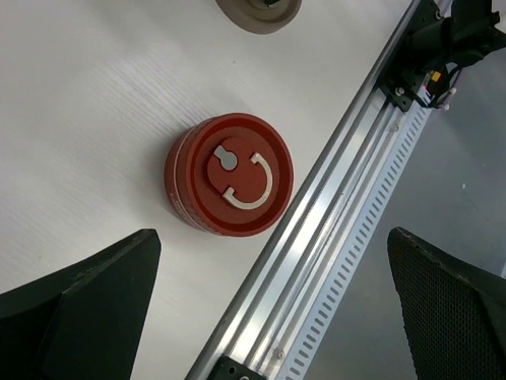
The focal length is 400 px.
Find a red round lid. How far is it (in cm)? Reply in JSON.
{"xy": [236, 174], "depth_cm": 36.4}
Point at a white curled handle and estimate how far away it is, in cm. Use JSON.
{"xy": [256, 159], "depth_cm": 37.6}
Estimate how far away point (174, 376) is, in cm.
39.1
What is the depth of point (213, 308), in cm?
41.7
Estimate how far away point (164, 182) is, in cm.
38.7
